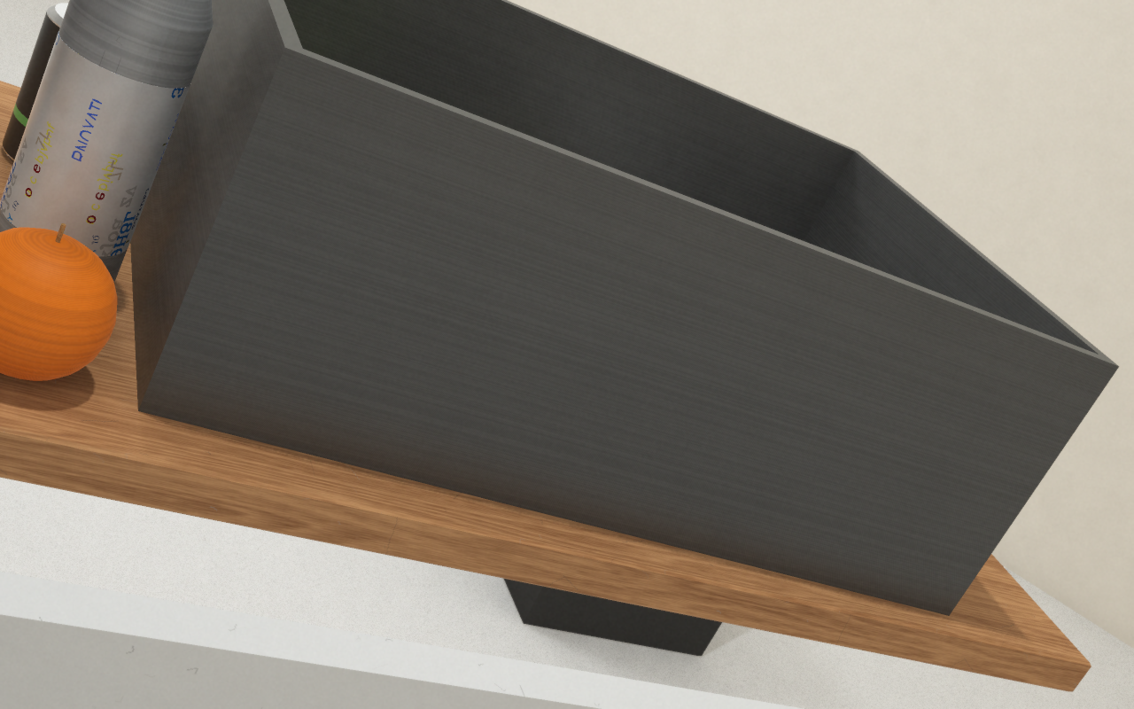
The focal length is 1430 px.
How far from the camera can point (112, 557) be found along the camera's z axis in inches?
85.89

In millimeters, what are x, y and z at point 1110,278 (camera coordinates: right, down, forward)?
(1402, -195, 3686)

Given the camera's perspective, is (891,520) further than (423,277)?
Yes

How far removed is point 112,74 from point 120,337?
158 millimetres

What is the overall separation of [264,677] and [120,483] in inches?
12.78

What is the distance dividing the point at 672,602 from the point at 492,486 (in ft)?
0.474

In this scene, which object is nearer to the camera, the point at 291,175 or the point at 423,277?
the point at 291,175

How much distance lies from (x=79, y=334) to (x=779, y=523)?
1.533 ft

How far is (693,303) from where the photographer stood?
850 mm

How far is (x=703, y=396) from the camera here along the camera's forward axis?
886 mm

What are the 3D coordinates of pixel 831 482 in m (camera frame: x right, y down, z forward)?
(0.176, 0.085, 0.950)

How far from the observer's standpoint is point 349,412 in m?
0.821

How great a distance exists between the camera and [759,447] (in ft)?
3.013

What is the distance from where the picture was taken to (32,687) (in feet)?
1.410

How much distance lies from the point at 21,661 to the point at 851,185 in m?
0.982

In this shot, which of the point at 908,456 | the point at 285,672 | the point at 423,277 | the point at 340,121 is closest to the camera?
the point at 285,672

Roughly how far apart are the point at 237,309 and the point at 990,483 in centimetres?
53.3

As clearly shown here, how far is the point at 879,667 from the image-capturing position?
3.035 m

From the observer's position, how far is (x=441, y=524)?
82.9 cm

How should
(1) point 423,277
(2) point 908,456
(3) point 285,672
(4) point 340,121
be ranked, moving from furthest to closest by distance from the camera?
(2) point 908,456 → (1) point 423,277 → (4) point 340,121 → (3) point 285,672

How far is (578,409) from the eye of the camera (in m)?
0.865

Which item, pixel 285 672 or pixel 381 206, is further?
pixel 381 206

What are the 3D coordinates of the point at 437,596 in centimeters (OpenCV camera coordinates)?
(-22.7, 42.2, 249.8)
